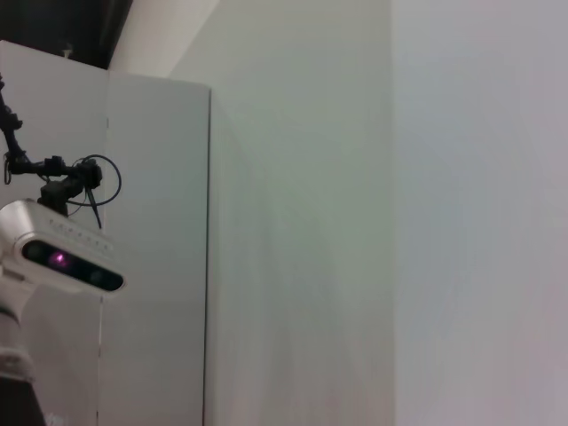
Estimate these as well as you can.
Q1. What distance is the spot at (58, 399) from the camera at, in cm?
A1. ~154.2 cm

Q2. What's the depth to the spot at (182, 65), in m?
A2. ~2.077 m

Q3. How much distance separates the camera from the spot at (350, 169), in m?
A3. ~1.109 m

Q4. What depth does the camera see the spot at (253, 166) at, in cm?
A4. ~149.8 cm

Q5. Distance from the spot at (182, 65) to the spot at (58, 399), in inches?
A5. ~49.2 in

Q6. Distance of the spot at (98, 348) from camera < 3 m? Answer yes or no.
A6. Yes

